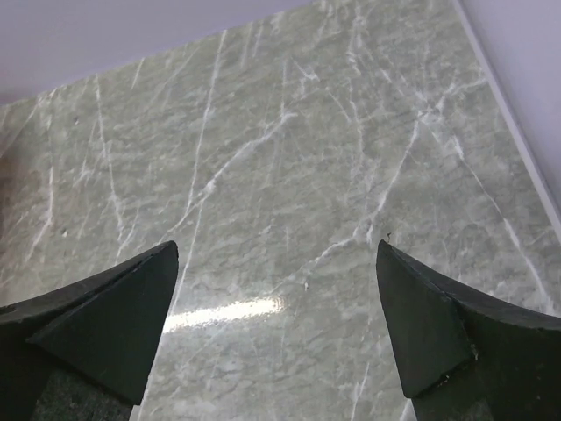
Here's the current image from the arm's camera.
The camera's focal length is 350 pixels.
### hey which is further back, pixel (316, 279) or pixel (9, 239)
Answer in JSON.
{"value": "pixel (9, 239)"}

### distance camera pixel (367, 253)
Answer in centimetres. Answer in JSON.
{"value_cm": 38.2}

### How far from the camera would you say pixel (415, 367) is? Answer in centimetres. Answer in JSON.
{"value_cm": 10.3}

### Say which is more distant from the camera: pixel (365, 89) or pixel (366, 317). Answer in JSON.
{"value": "pixel (365, 89)"}

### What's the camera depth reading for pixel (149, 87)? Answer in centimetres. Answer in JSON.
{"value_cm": 55.1}

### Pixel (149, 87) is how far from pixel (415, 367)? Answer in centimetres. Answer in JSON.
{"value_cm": 57.3}

